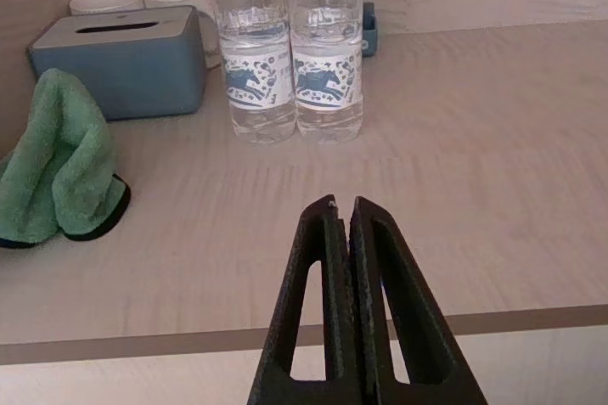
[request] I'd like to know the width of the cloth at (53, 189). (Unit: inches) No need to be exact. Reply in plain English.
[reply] The physical width of the cloth at (53, 189) comes out to 4 in.
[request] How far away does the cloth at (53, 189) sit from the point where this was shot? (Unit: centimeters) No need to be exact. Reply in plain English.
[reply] From the viewpoint of this photo, the cloth at (53, 189) is 43 cm away.
